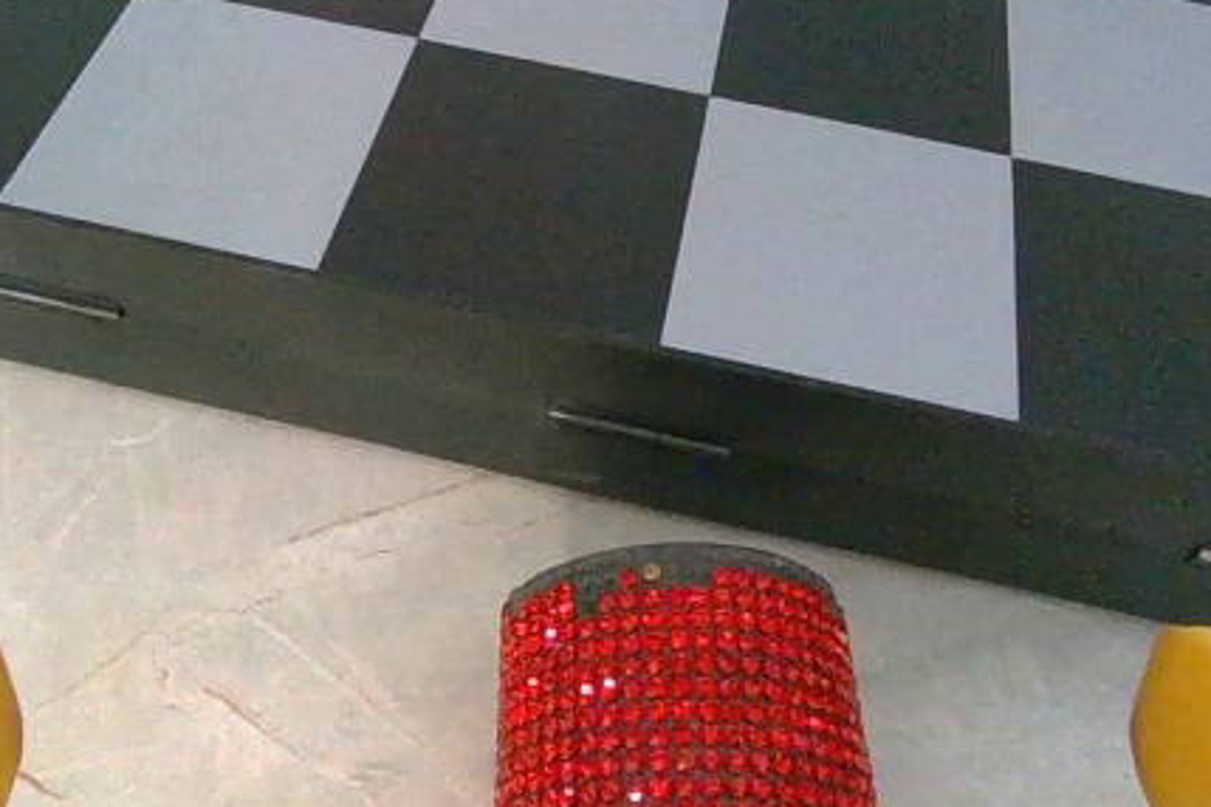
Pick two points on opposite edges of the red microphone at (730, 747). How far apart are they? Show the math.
True size ~ 3.7 cm
Opposite edges: (498, 747), (865, 747)
Size in pixels = 865 - 498 = 367 px
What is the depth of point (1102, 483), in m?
0.123
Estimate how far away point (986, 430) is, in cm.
12.0
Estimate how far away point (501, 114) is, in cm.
14.2
